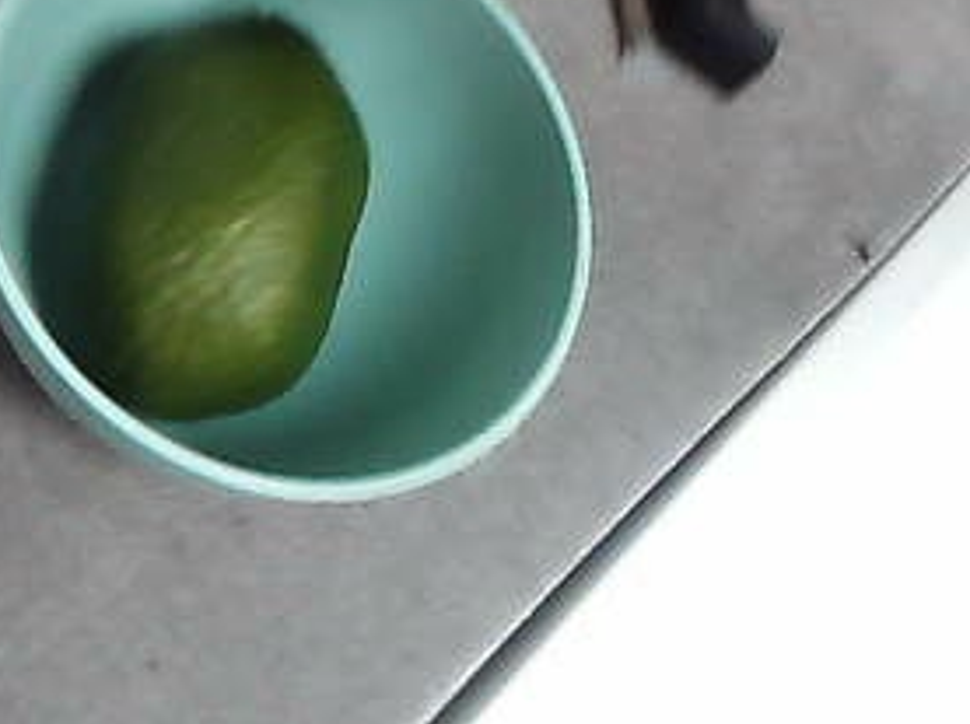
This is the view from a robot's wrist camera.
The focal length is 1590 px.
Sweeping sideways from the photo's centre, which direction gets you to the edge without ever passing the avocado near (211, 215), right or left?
right
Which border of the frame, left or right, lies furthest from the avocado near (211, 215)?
right
